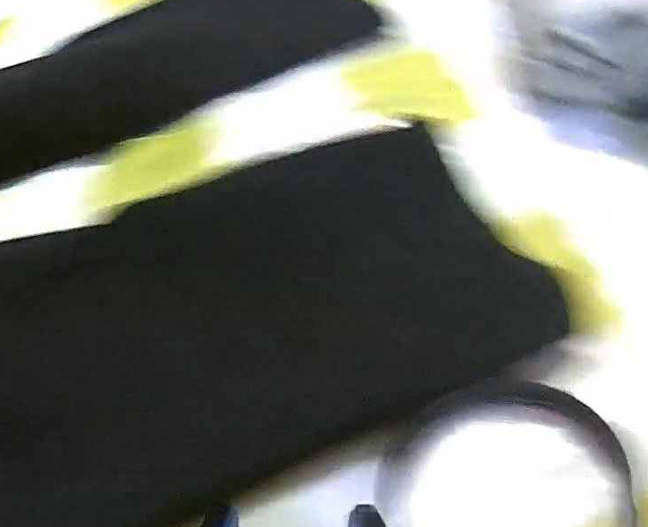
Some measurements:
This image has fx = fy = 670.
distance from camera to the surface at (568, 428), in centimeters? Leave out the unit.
16.6

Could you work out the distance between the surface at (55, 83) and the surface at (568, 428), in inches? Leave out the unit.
10.6

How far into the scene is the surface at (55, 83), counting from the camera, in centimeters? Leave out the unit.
29.7

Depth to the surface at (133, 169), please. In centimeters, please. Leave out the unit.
28.1

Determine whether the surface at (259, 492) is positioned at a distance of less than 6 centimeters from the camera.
No

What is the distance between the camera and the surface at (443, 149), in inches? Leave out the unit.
10.2

